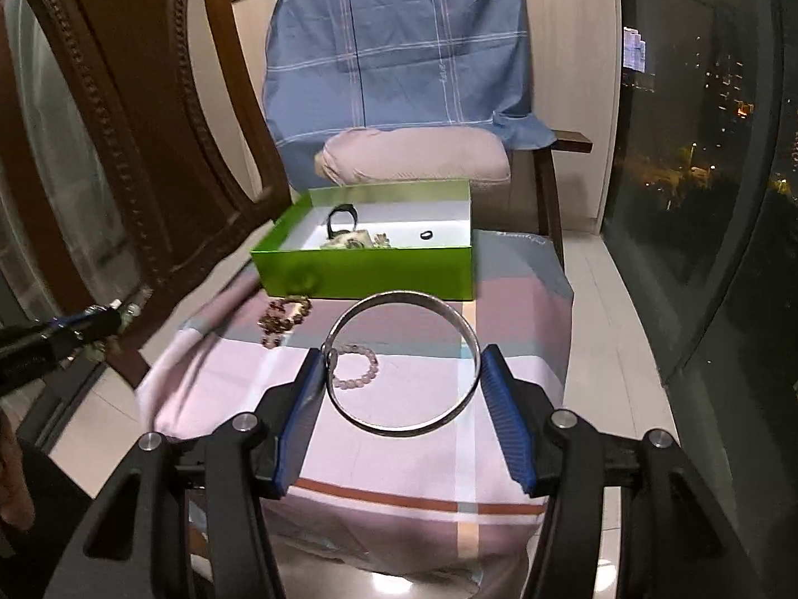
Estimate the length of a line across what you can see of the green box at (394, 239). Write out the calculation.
Actual size ≈ 30.2 cm
Endpoints: (262, 239), (471, 239)
Size in the image = 471 - 262 = 209 px
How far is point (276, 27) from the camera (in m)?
0.997
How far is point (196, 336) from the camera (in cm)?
34.2
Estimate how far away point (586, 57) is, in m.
0.923
